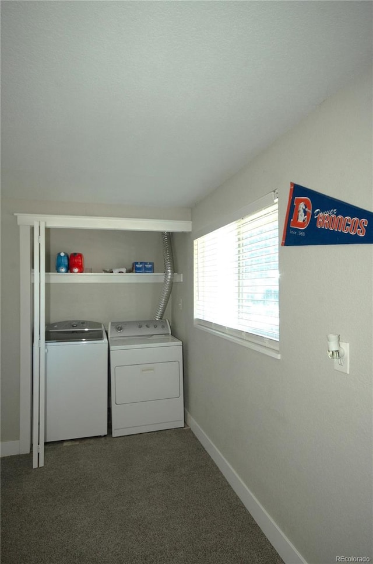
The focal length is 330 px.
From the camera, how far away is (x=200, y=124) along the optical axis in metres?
1.70

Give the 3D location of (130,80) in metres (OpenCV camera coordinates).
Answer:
(-0.22, -0.80, 1.31)

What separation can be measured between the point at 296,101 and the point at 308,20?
1.59 feet

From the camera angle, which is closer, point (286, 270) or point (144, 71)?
point (144, 71)

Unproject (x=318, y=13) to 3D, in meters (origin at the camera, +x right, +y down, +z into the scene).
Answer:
(0.40, -0.81, 1.00)

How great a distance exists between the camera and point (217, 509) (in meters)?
2.23

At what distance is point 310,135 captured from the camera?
1.60 meters

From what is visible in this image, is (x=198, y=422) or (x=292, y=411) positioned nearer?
(x=292, y=411)

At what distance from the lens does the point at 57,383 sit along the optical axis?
320cm

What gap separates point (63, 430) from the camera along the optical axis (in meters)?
3.21

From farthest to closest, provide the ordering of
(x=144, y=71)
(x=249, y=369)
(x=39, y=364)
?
(x=39, y=364)
(x=249, y=369)
(x=144, y=71)

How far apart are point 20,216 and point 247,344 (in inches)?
90.2

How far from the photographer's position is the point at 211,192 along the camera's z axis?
2.92 metres

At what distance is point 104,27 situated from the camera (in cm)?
104

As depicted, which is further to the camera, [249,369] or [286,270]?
[249,369]

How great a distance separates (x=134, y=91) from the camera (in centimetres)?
139

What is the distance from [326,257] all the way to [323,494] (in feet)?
3.54

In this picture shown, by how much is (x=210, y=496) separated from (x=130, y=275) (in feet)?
7.84

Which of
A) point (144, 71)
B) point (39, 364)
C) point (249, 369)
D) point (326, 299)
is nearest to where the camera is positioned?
point (144, 71)

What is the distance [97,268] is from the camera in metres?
3.97

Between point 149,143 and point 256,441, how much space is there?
1.96 m

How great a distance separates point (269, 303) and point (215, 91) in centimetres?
121

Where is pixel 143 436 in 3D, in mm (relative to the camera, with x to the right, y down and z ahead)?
(-437, 1550, 3342)
